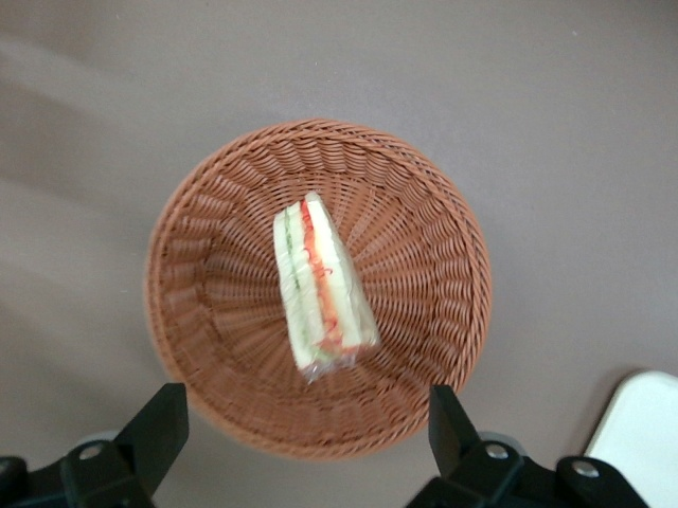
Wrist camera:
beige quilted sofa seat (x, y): Not visible.
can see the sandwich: Yes.
